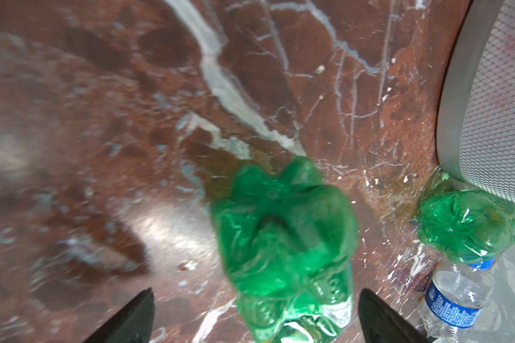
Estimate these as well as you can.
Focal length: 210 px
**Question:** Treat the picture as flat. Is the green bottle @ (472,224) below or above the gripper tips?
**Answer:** Above

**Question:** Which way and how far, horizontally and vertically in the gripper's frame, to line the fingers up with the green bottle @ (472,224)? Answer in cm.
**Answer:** Right: 18.6 cm and down: 2.2 cm

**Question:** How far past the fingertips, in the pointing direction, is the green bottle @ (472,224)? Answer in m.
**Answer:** Approx. 0.079 m

